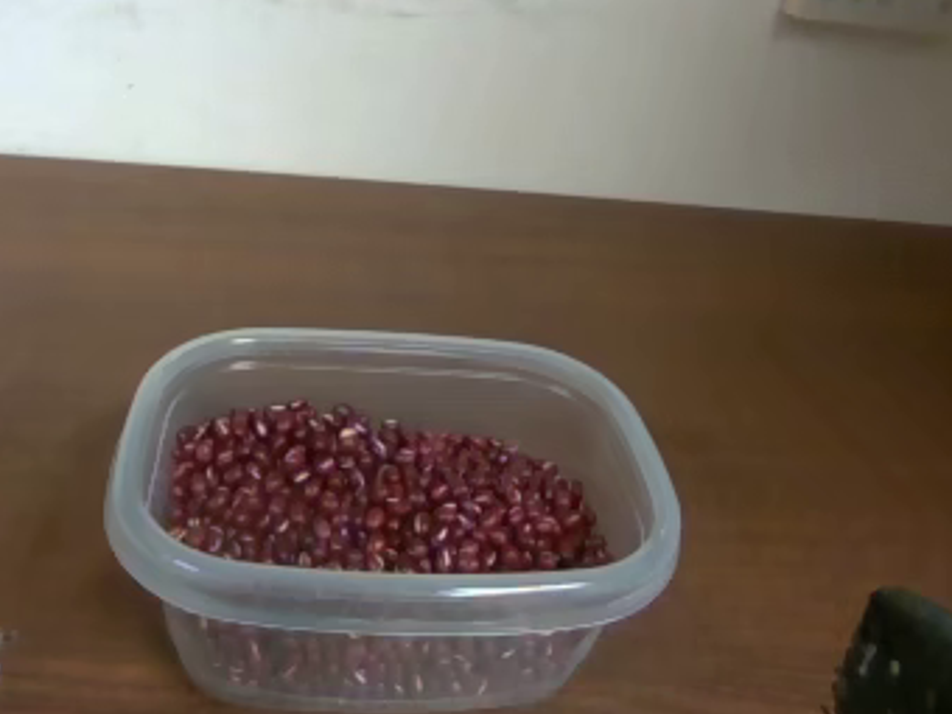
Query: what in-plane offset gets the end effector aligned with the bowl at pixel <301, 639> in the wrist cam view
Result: 1.3 inches to the left, 4.4 inches down.
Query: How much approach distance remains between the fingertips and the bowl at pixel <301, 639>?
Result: 4.2 inches.
